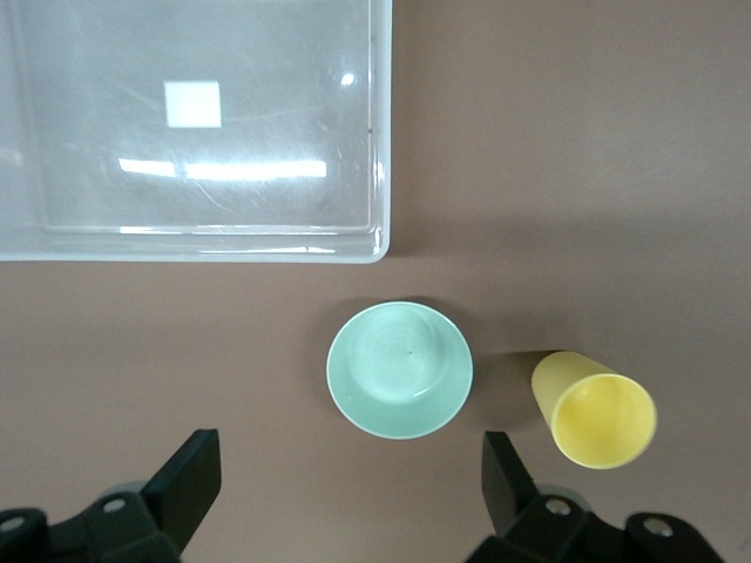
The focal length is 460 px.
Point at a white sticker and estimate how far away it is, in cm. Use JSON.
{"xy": [194, 102], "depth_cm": 37.8}
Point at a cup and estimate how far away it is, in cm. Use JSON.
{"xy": [601, 415], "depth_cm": 38.2}
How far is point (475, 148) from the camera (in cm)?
38.2
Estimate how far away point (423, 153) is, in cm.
38.3
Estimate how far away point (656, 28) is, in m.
0.36
